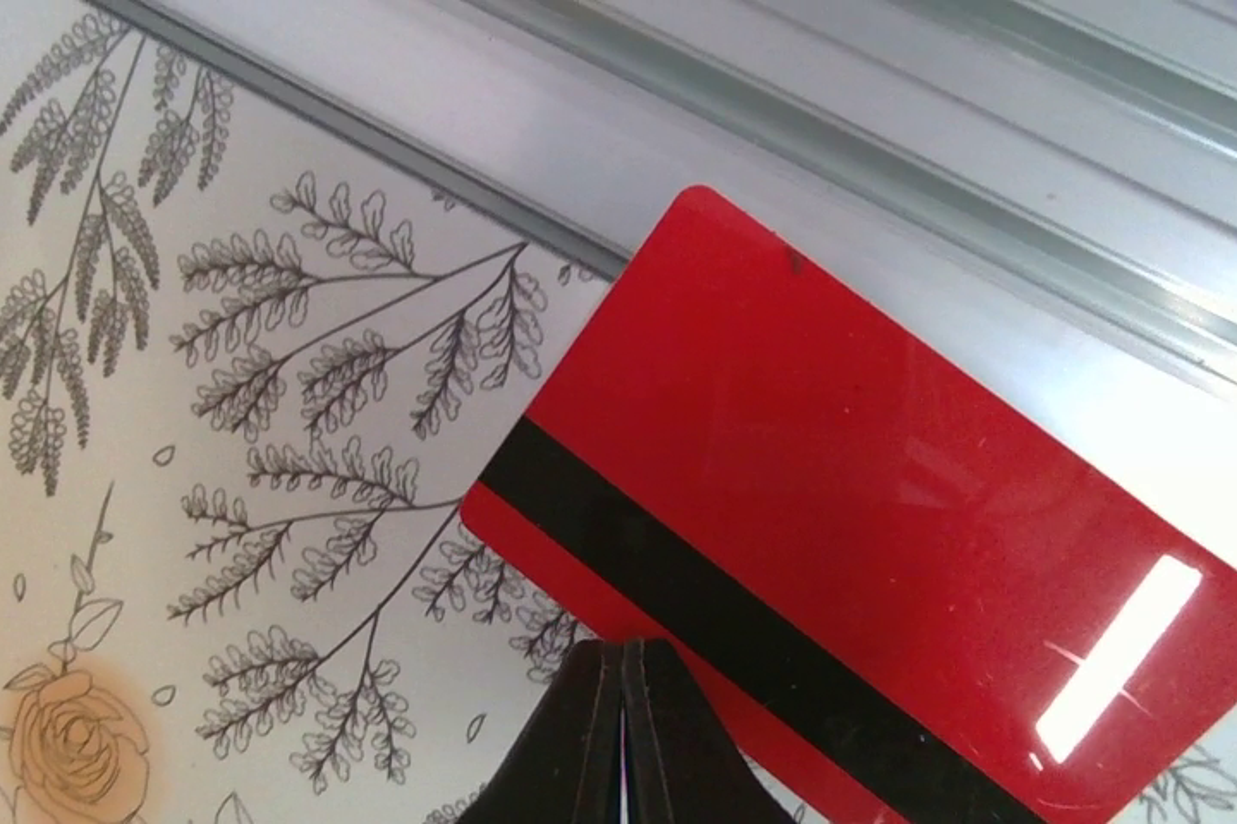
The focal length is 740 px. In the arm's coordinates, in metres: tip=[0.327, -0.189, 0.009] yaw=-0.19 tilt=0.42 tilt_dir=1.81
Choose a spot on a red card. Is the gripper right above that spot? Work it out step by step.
Red card: at (966, 639)
Going straight down, the gripper lands at: (633, 679)
Error right in the image ≈ 0.040 m
Error up in the image ≈ 0.009 m
Image right, in the arm's axes = (cos(yaw), sin(yaw)) = (cos(-0.19), sin(-0.19)) = (0.982, -0.189)
Image up, in the arm's axes = (-sin(yaw), cos(yaw)) = (0.189, 0.982)
Move = error right × image right + error up × image up = 0.040 × (0.982, -0.189) + 0.009 × (0.189, 0.982) = (0.041, 0.001) m
Goal = tip + move = (0.327, -0.189) + (0.041, 0.001) = (0.368, -0.188) m
Length of the move = √(0.041² + 0.001²) = 0.041 m
Lined up (within 0.02 m)? 0.041 ≥ 0.02, so no
